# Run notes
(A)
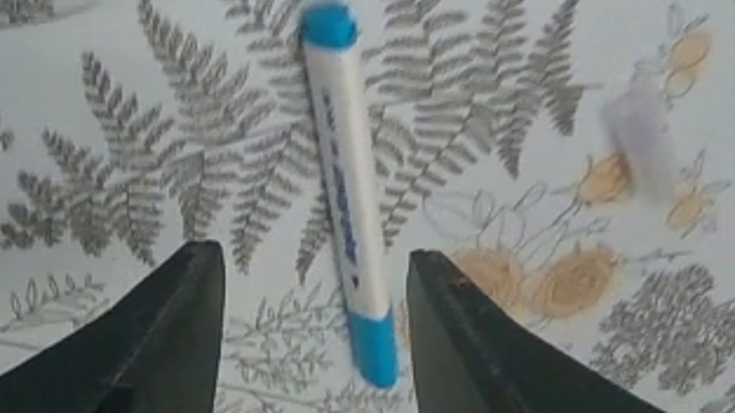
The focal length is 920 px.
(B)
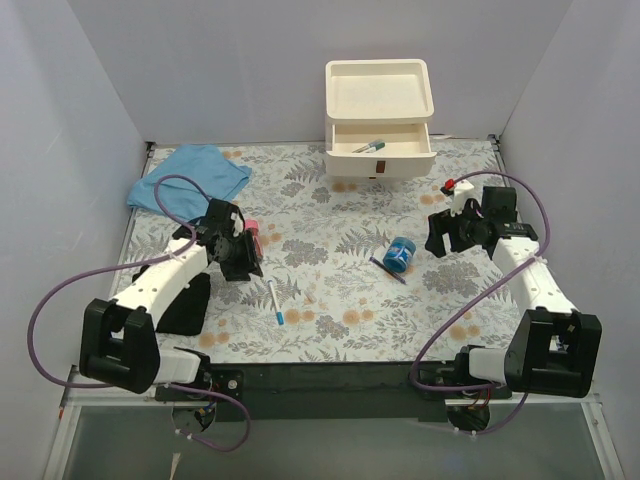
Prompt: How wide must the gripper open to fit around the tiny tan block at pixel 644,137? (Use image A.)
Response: 0.7 in

